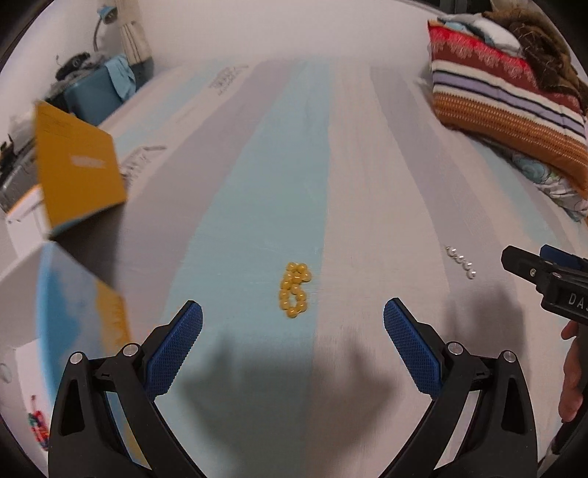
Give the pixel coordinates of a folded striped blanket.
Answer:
[504,96]

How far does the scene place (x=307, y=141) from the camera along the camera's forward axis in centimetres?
38.1

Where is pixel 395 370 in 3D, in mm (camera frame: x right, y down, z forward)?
(91, 112, 159)

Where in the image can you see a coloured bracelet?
(39, 428)

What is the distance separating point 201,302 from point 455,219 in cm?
34.8

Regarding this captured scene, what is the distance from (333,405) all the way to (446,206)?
31.1 cm

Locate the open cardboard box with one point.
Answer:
(74,287)

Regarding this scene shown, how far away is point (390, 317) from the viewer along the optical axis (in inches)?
4.02

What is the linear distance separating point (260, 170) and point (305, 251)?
158 mm

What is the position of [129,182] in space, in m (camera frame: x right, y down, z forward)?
(-0.293, -0.107, 0.322)

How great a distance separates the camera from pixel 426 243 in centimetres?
24.1

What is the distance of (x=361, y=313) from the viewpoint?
7.60 inches

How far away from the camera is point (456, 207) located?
28.6 centimetres

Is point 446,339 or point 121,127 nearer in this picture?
point 446,339

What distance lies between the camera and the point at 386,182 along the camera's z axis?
31.4cm

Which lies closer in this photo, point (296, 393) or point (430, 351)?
point (430, 351)

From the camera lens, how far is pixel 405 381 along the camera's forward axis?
15.2 centimetres

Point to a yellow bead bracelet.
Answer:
(294, 289)

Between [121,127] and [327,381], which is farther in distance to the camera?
[121,127]

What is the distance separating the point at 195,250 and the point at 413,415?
0.275 meters

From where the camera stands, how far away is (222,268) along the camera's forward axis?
0.220m
